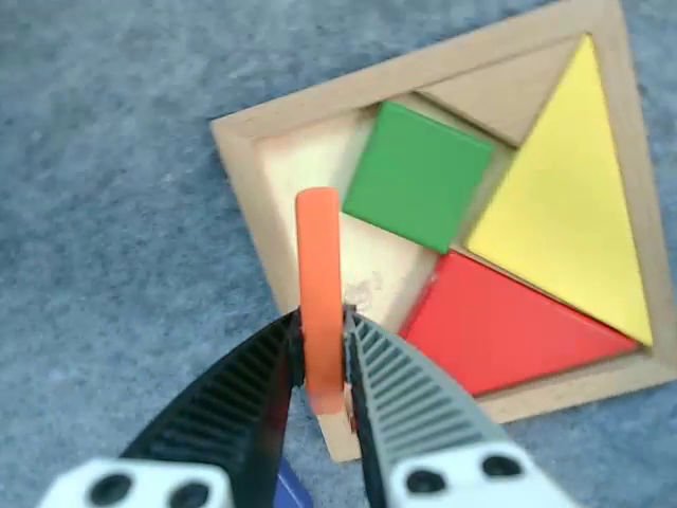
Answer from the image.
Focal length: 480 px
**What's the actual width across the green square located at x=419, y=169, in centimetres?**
My estimate is 3.5 cm.

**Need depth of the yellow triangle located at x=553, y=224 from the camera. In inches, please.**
The camera is 5.6 in from the yellow triangle located at x=553, y=224.

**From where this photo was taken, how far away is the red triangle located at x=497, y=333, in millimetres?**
Looks like 151 mm.

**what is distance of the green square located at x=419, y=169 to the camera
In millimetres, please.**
The green square located at x=419, y=169 sits about 140 mm away.

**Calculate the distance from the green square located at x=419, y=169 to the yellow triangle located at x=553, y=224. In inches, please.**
Best guess: 1.7 in.

